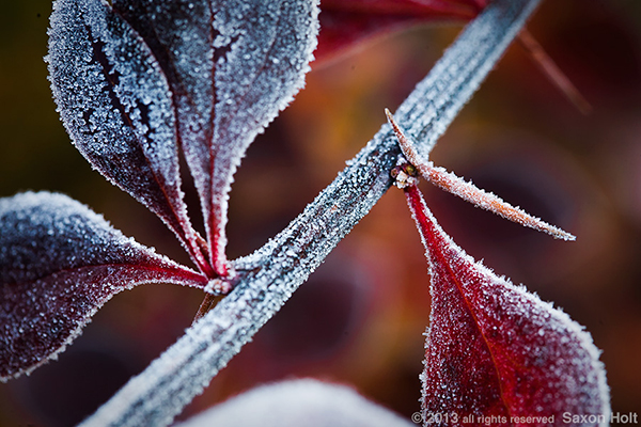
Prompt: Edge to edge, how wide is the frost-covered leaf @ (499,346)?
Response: I'd put it at 0.009 m.

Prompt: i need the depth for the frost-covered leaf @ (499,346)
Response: Looks like 0.040 m.

